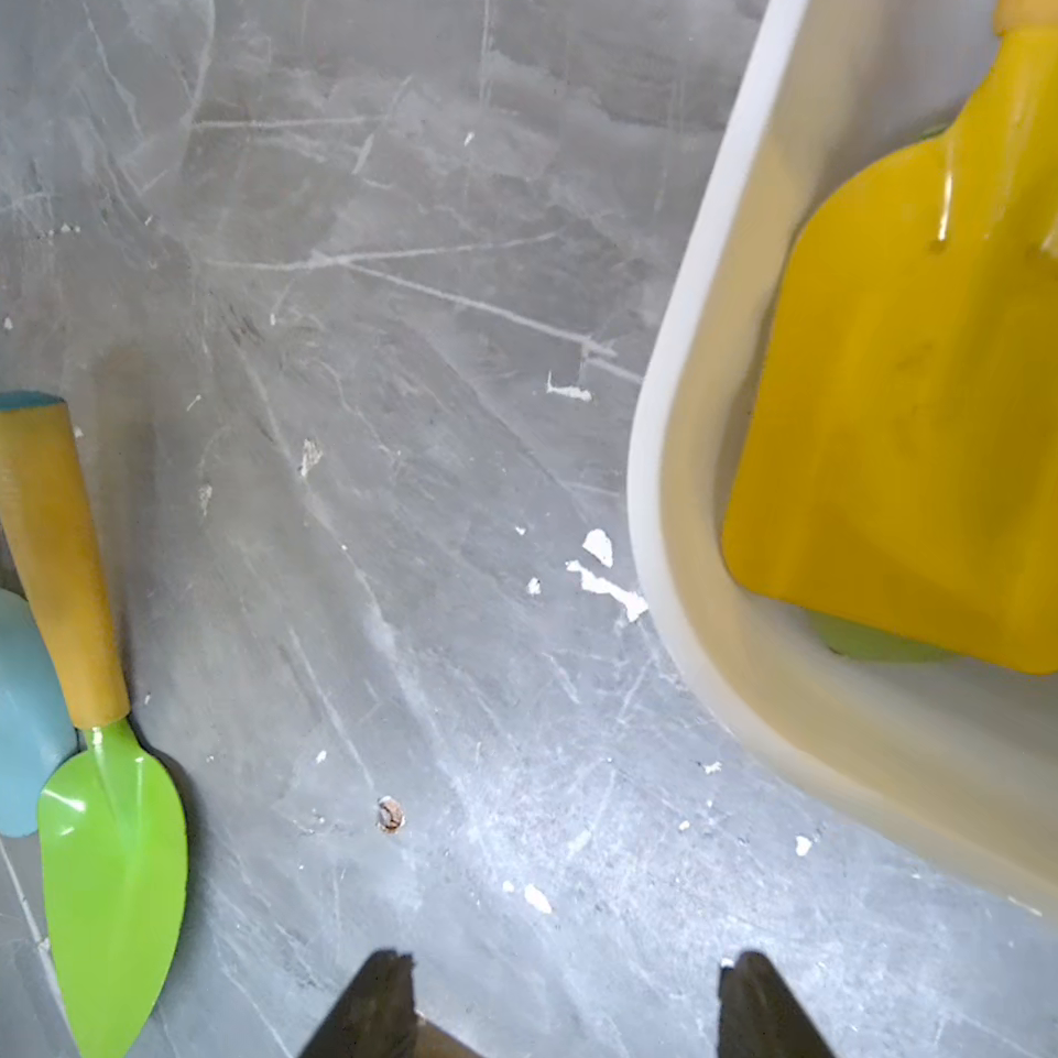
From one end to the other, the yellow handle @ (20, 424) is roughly 4.1 in.
